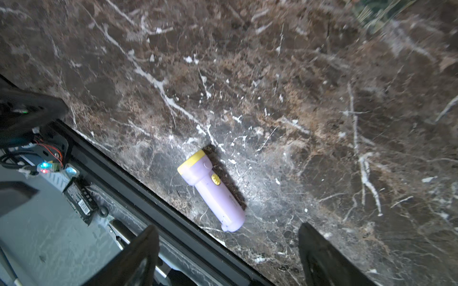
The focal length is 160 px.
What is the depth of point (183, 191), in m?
0.28
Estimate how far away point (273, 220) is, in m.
0.25
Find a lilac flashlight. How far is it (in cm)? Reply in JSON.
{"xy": [196, 172], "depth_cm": 22.0}
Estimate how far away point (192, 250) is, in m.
0.29
